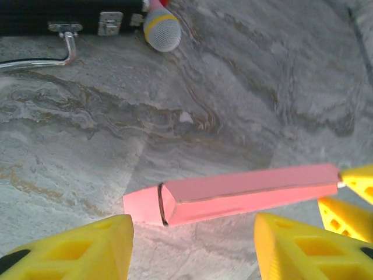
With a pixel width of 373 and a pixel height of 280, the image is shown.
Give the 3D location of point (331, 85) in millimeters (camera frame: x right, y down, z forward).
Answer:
(336, -131, 536)

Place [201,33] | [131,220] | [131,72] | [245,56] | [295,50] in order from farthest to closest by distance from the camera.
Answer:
[295,50] → [245,56] → [201,33] → [131,72] → [131,220]

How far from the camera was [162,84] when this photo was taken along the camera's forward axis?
0.332m

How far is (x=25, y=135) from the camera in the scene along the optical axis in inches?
9.49

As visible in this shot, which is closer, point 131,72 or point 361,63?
point 131,72

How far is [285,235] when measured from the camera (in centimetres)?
6.9

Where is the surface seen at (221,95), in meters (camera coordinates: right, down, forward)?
(0.053, -0.073, 0.376)

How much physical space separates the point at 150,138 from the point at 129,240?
218 millimetres

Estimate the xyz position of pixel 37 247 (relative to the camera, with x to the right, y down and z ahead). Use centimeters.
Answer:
(-4.4, 3.1, 6.5)

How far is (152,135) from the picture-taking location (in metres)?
0.304

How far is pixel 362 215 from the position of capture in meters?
0.238

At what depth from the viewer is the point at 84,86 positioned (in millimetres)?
282

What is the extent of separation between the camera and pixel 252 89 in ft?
1.355

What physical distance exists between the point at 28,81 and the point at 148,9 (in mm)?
168

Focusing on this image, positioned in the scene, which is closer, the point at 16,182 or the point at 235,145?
the point at 16,182

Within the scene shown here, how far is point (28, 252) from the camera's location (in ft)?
0.206

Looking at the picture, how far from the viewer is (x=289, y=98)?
1.484 ft

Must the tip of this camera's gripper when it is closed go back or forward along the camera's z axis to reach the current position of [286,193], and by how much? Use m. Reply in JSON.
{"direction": "forward", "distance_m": 0.097}

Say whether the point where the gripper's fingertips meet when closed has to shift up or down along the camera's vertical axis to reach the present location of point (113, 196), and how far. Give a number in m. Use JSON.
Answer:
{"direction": "down", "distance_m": 0.030}

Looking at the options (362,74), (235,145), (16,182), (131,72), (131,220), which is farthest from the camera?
(362,74)

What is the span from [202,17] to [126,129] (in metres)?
0.259

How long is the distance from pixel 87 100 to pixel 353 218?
1.065 feet

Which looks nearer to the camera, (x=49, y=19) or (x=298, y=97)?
(x=49, y=19)

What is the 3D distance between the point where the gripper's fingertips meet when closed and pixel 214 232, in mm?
233

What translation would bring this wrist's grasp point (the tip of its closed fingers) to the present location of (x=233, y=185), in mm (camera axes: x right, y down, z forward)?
(31, -2, 77)

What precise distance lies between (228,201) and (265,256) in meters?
0.081

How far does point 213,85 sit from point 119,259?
0.331 metres
